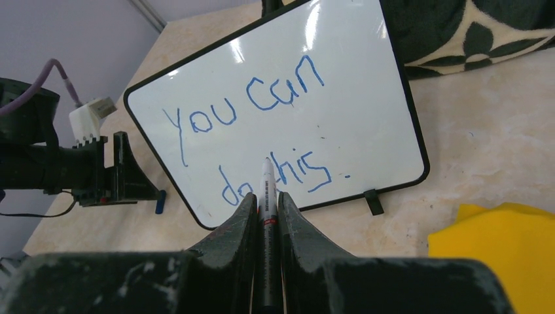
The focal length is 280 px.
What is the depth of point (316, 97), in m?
0.281
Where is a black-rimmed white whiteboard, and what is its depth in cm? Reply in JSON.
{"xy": [290, 94], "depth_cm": 28.6}
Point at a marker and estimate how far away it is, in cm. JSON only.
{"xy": [266, 290], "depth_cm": 8.3}
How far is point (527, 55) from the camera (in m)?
0.340
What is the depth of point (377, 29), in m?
0.243
